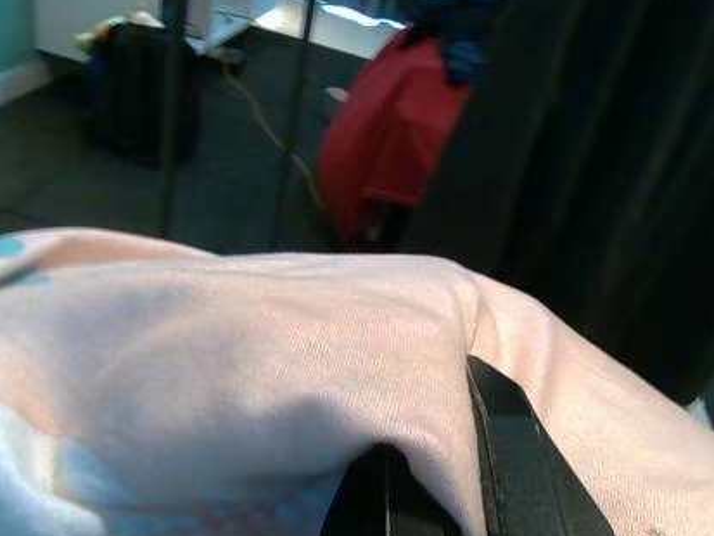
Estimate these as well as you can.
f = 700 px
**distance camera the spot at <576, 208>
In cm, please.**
Close to 54.9 cm.

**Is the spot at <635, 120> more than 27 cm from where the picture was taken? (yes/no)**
Yes

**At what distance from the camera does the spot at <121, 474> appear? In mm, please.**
Around 90 mm.

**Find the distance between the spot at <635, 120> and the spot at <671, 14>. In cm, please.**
About 7.5 cm.

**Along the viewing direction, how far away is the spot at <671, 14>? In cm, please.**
The camera is 48.0 cm from the spot at <671, 14>.

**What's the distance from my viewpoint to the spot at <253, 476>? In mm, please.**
I'd estimate 84 mm.

